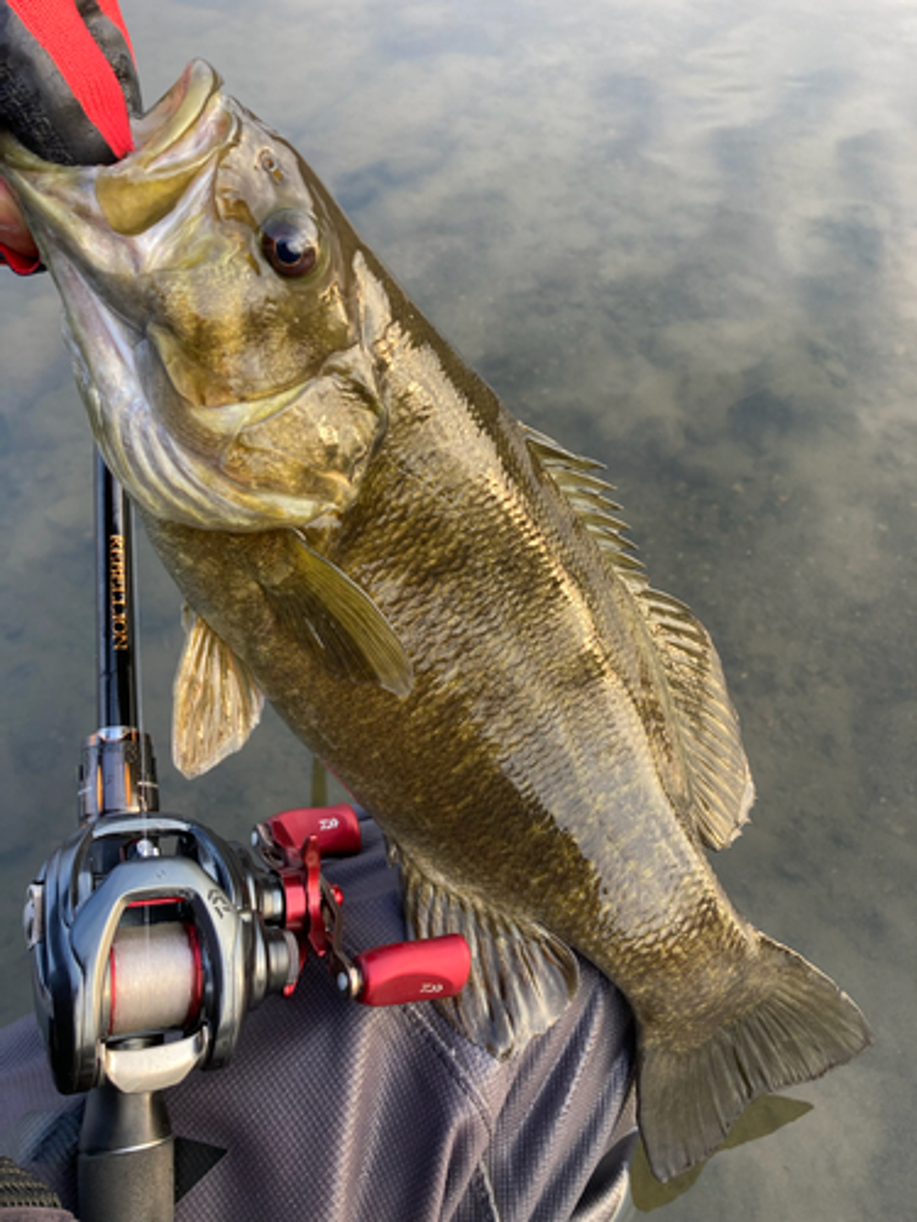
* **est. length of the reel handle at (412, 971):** 3.5cm.
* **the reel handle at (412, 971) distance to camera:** 33.2cm.
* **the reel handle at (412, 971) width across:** 1.6cm.
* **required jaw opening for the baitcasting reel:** 9.6cm.
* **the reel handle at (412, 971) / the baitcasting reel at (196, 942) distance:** 6.7cm.
